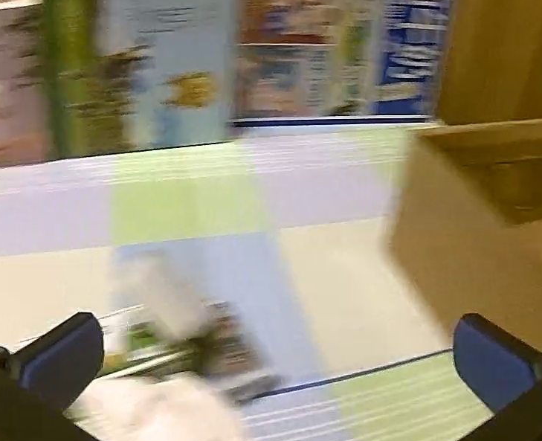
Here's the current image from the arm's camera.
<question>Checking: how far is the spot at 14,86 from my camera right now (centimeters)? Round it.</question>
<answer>50 centimeters, roughly.</answer>
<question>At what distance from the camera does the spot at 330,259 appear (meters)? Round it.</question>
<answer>Approximately 0.49 meters.</answer>
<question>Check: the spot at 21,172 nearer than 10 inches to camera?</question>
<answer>No.</answer>
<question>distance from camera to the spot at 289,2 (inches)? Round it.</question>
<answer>It's about 23 inches away.</answer>
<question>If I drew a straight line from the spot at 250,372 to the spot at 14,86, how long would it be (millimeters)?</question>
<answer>About 363 millimeters, straight-line.</answer>
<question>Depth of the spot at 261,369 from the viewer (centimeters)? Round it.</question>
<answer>I'd estimate 36 centimeters.</answer>
